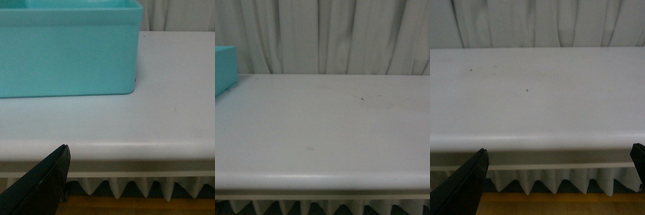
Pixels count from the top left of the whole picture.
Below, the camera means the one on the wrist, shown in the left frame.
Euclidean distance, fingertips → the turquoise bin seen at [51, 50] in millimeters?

203 mm.

